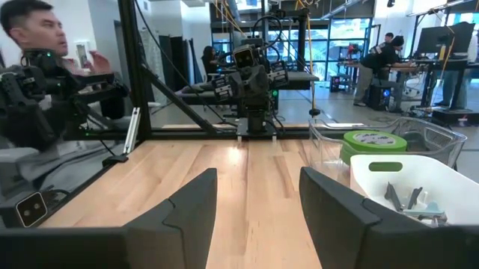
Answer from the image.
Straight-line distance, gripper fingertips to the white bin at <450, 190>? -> Approximately 40.6 centimeters
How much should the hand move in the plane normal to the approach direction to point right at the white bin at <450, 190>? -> Right: 31.0 centimeters; down: 14.8 centimeters
